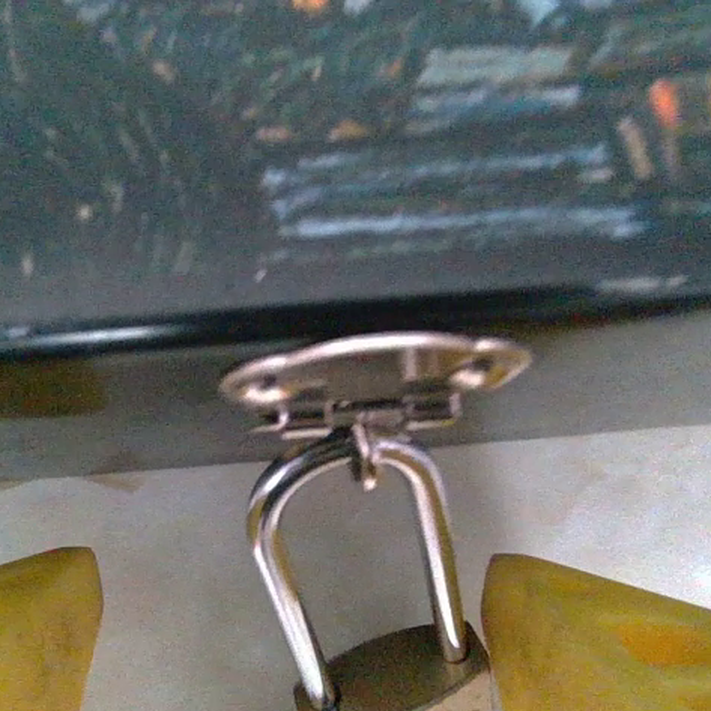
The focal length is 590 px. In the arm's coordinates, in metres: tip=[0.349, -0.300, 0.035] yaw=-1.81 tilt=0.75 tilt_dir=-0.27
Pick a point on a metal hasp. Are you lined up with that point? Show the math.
Metal hasp: pixel (360, 391)
Spot straight below the gripper: (292, 581)
Error right in the picture ≈ 0.005 m
Error up in the picture ≈ 0.019 m
Picture right, in the arm's axes = (cos(yaw), sin(yaw)) = (cos(-1.81), sin(-1.81)) = (-0.237, -0.972)
Picture up, in the arm's axes = (-sin(yaw), cos(yaw)) = (0.972, -0.237)
Move = error right × picture right + error up × picture up = 0.005 × (-0.237, -0.972) + 0.019 × (0.972, -0.237) = (0.017, -0.009) m
Target = tip + move = (0.349, -0.300) + (0.017, -0.009) = (0.366, -0.309) m
Distance to move = √(0.017² + (-0.009)²) = 0.019 m
Lined up (within 0.02 m)? 0.019 < 0.02, so yes
